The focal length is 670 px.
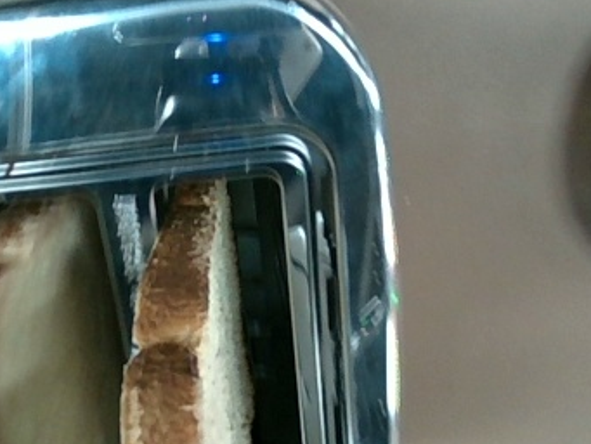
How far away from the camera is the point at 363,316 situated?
0.204 m

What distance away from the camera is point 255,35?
0.170 metres

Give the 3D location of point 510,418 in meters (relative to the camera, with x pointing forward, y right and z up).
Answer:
(0.446, 0.137, -0.127)

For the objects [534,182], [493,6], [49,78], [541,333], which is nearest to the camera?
[49,78]

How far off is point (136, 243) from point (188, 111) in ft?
0.135

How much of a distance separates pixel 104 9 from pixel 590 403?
1.320 feet

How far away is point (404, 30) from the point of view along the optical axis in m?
0.354

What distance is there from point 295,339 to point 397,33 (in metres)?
0.205

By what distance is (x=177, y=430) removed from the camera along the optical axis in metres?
0.132

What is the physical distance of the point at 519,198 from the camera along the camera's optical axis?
0.392 meters

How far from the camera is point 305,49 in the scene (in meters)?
0.172

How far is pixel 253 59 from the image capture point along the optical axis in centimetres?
17.1

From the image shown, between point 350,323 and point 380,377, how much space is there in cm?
2.4

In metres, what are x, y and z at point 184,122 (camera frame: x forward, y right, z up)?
(0.175, -0.029, 0.026)

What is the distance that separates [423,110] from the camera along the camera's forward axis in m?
0.369

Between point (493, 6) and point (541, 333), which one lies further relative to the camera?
point (541, 333)

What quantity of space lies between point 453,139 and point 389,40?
65 mm

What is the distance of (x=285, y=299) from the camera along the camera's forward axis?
0.205m

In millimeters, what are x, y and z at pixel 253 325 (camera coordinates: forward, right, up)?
(213, -14, -33)

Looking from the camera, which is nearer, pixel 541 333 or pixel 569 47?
pixel 569 47

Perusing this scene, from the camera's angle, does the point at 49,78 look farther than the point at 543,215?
No

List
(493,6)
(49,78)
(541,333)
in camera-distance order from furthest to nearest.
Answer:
(541,333), (493,6), (49,78)

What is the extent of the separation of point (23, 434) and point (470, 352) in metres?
0.315
